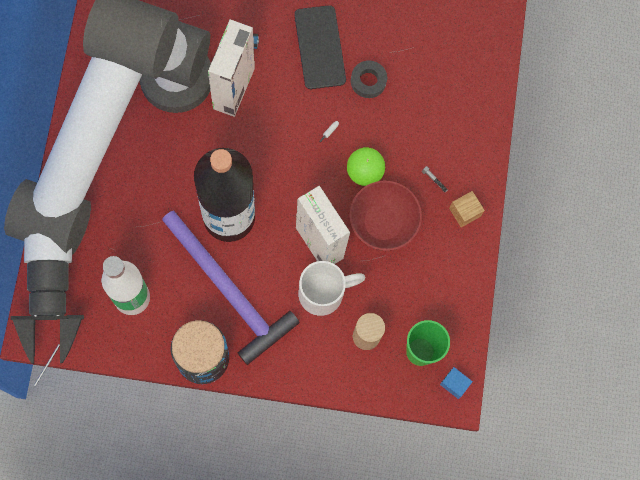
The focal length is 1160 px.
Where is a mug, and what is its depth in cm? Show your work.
Location: (324, 287)
Opposite edges: (303, 306), (339, 268)
Size in the image = sqrt((339 - 303)**2 + (306 - 268)**2) = 52 px
Actual size ~ 8.4 cm
Distance from the camera = focal length * actual size / size in the image = 1160 * 8.4 / 52 = 187.4 cm
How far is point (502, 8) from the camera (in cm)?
207.6
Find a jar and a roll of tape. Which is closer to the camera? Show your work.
Jar: at (200, 352), depth ~ 177.6 cm
Roll of tape: at (374, 70), depth ~ 201.8 cm
Depths: 177.6 < 201.8
Closer: jar
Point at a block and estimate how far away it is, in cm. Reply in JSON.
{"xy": [456, 383], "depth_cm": 187.9}
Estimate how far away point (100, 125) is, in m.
1.688
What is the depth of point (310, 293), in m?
1.933
